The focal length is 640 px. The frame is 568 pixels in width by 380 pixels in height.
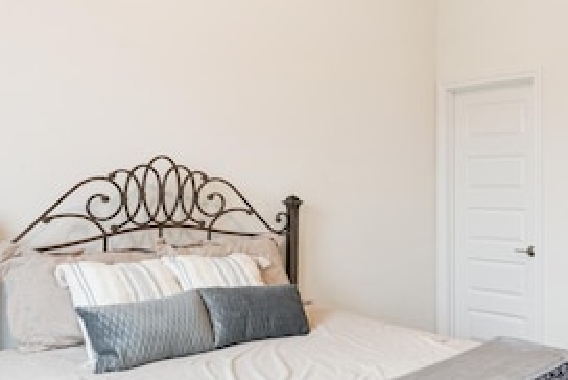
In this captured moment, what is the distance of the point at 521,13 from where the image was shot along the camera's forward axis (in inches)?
155

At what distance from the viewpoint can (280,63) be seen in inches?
145

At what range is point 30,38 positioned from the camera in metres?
2.93

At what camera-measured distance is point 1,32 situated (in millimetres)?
2865

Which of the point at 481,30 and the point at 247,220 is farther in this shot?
the point at 481,30

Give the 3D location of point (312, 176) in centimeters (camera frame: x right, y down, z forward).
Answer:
(19, -8, 382)

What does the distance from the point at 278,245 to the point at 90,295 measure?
1233mm

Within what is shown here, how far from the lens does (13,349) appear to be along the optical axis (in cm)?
263

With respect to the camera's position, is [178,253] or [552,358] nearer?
[552,358]

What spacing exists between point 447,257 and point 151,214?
217 centimetres

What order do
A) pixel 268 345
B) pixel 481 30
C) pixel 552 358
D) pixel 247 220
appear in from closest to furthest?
pixel 552 358 → pixel 268 345 → pixel 247 220 → pixel 481 30

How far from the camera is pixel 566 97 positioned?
3.66 m

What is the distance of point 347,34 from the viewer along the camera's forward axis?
4.00 metres

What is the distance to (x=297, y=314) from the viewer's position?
2.80 m

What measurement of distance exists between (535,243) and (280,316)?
6.45 ft

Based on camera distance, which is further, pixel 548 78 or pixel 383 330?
pixel 548 78

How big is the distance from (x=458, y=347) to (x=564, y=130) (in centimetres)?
190

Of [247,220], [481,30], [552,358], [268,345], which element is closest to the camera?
[552,358]

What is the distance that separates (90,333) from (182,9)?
1.69 m

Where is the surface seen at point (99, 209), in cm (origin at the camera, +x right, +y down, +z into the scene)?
(-79, 9, 311)

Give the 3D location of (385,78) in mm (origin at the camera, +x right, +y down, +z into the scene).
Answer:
(680, -738, 4192)

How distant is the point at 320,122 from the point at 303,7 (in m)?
0.67

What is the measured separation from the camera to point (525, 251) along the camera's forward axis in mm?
3953
